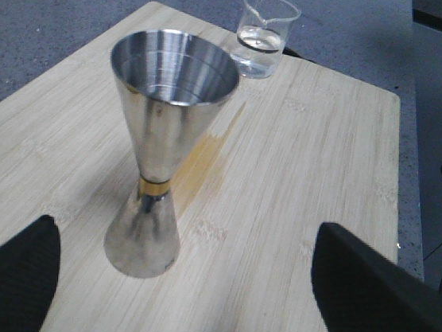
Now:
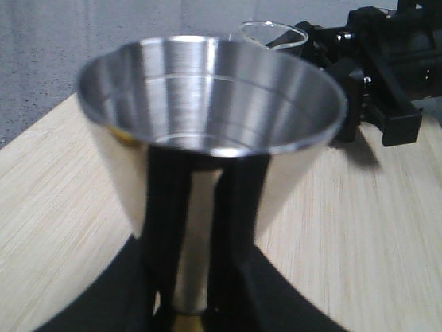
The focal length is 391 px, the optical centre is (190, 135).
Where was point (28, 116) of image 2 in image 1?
[66, 46]
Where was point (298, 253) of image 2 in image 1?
[249, 178]
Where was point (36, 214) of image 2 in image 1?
[69, 122]
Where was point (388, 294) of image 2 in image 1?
[302, 212]
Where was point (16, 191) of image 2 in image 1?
[56, 104]
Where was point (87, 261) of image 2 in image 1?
[102, 159]
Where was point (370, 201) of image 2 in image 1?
[315, 152]
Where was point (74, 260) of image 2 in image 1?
[93, 157]
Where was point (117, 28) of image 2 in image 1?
out of view
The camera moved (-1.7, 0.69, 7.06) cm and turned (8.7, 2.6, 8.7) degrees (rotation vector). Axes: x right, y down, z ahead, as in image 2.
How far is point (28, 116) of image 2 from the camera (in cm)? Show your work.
Match in image 1: (66, 46)
Lens distortion: small
With the camera's turn undone = (66, 46) rotated by (-8.7, -2.6, -8.7) degrees = (41, 127)
Shift in x = 41 - 28 = 13 px
Pixels from centre = 41 - 190 = -149 px
Depth = (focal length * move right - pixels from centre * move ahead) / shift = (391 * (-1.7) - (-149) * 7.06) / 13 = (-664.7 - (-1051.94)) / 13 = 387.24 / 13 = 29.8 cm
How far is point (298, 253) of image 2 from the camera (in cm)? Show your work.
Match in image 1: (249, 178)
Lens distortion: small
With the camera's turn undone = (249, 178) rotated by (-8.7, -2.6, -8.7) degrees = (243, 230)
Shift in x = 243 - 298 = -55 px
Pixels from centre = 243 - 190 = 53 px
Depth = (focal length * move right - pixels from centre * move ahead) / shift = (391 * (-1.7) - 53 * 7.06) / (-55) = (-664.7 - 374.18) / (-55) = -1038.88 / (-55) = 18.9 cm
